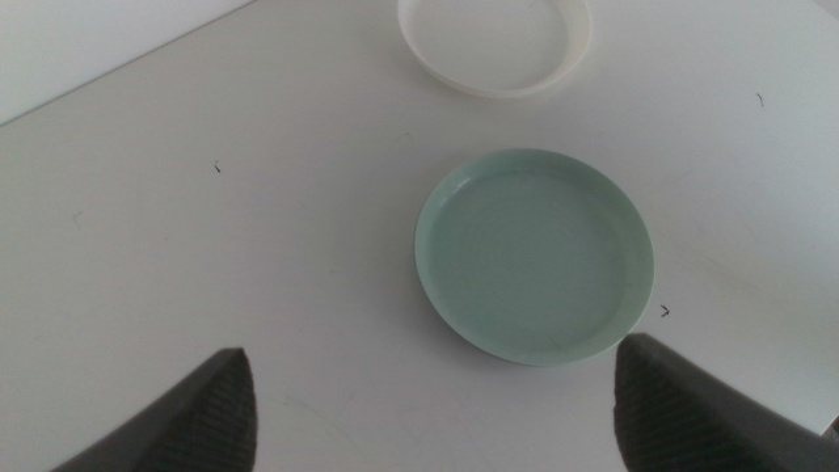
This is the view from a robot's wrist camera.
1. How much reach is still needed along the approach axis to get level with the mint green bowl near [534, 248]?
35.3 centimeters
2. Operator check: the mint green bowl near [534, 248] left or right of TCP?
right
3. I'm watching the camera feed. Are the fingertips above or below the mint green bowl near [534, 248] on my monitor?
below
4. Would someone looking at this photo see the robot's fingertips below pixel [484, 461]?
no
